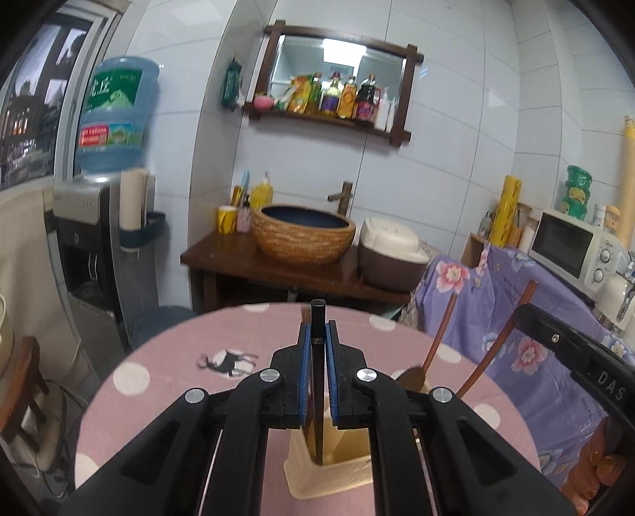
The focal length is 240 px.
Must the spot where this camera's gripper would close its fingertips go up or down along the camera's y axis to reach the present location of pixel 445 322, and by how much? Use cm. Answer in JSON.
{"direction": "down", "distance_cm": 2.4}

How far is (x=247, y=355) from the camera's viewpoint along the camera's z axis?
0.411 meters

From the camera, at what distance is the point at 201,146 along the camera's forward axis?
69.4 cm

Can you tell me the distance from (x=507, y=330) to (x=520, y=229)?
115.7 cm

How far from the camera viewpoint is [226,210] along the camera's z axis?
96.5cm

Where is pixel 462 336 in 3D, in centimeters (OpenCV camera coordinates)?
(51.0, 24.8, 72.5)

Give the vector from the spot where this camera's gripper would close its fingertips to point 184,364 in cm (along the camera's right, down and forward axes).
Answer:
(-22.9, 13.4, 21.7)

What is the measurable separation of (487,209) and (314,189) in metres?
0.975

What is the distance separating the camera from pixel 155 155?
2.140ft

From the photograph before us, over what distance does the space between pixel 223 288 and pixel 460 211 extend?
1204 mm

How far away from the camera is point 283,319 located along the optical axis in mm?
534

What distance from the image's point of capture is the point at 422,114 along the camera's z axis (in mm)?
935

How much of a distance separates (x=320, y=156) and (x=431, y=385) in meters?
0.997

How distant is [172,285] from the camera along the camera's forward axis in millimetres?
849

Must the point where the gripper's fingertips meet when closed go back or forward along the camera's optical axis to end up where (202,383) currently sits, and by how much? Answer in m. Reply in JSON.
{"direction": "forward", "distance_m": 0.194}

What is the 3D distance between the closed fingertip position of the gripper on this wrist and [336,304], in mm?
711

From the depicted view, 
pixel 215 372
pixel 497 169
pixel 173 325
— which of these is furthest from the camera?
pixel 497 169

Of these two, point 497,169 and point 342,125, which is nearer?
point 342,125

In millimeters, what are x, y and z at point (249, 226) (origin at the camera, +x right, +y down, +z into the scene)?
(-300, -175, 1022)

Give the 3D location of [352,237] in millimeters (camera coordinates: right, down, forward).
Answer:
(119, -101, 846)

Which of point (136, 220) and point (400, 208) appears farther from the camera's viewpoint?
point (400, 208)

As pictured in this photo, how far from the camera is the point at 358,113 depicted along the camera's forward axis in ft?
2.810

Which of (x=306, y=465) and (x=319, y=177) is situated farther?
(x=319, y=177)

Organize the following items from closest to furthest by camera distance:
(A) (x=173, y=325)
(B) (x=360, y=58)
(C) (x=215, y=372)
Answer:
(C) (x=215, y=372) → (A) (x=173, y=325) → (B) (x=360, y=58)

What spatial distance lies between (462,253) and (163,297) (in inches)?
59.81

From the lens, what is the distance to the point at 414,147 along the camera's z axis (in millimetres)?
1005

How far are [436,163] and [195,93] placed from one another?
1.094 meters
